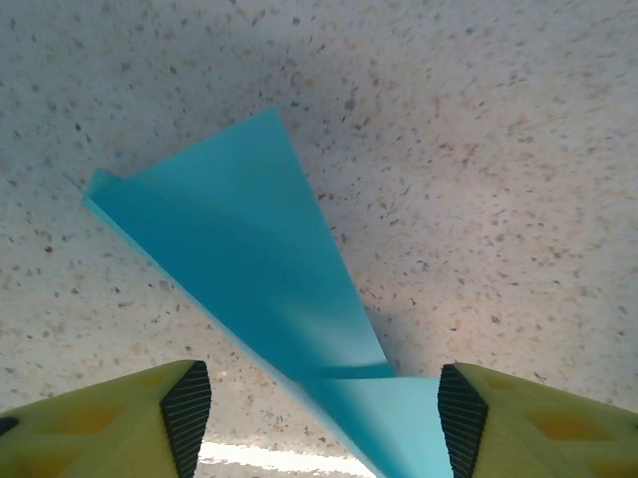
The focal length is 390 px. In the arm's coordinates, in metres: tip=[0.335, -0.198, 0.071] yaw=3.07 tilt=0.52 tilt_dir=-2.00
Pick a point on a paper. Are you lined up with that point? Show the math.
Paper: pixel (224, 216)
Where the gripper would land: (297, 332)
Error right in the picture ~ -0.026 m
Error up in the picture ~ 0.042 m
Picture right, in the arm's axes = (cos(yaw), sin(yaw)) = (cos(3.07), sin(3.07)) = (-0.997, 0.072)
Picture up, in the arm's axes = (-sin(yaw), cos(yaw)) = (-0.072, -0.997)
Move = error right * picture right + error up * picture up = -0.026 * (-0.997, 0.072) + 0.042 * (-0.072, -0.997) = (0.023, -0.044) m
New position = tip + move = (0.335, -0.198) + (0.023, -0.044) = (0.358, -0.242) m
Length of the move = sqrt(0.023**2 + (-0.044)**2) = 0.050 m
Lined up (within 0.02 m)? 0.050 >= 0.02, so no
